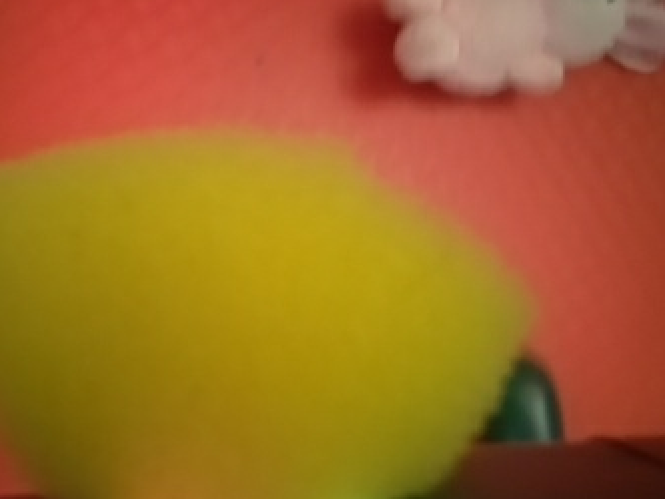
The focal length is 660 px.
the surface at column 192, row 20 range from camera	18.1 centimetres.
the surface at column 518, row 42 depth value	17.4 centimetres.
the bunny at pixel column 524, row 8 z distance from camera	17.2 centimetres.
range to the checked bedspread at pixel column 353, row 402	Can't see any checked bedspread.
